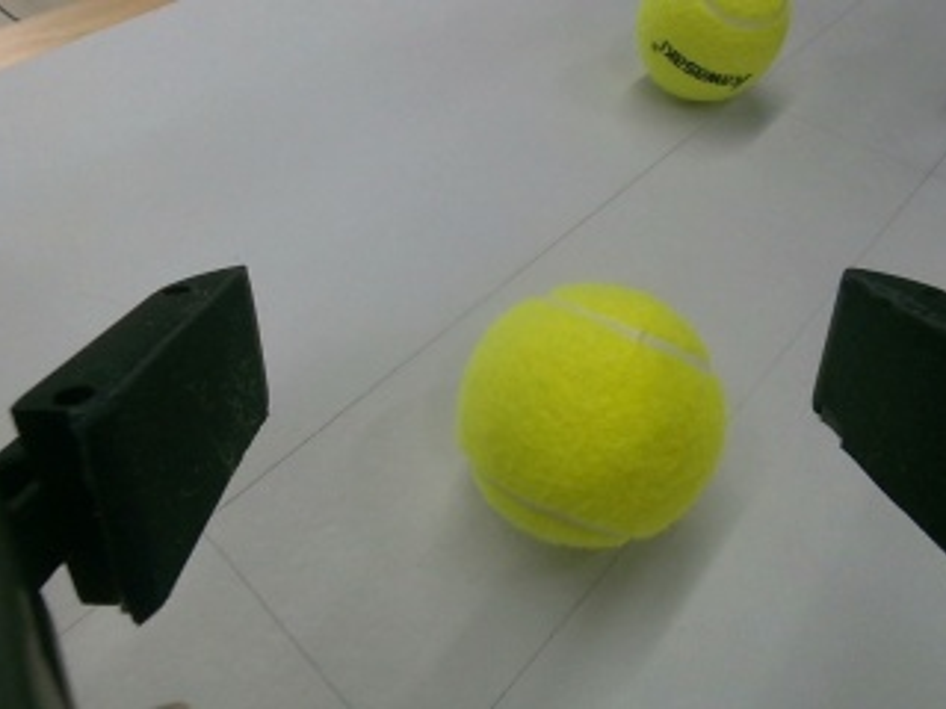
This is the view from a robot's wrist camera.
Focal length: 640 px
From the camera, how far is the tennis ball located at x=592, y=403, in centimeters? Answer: about 13.6 centimeters
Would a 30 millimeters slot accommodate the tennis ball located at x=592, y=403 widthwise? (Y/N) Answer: N
